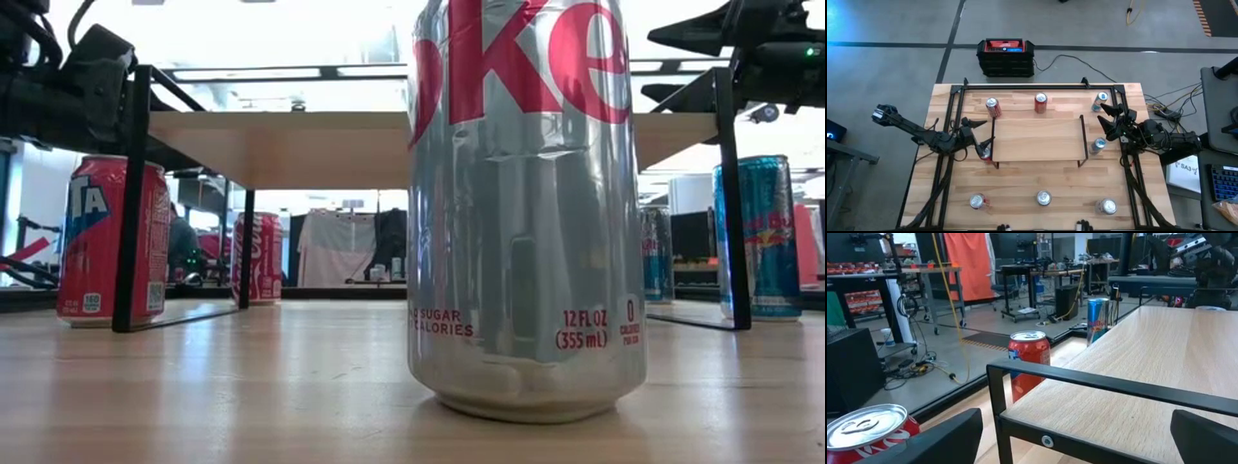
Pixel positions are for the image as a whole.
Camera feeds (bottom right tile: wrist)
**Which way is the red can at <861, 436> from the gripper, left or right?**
left

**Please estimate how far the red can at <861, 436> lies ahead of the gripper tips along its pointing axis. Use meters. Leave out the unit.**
0.054

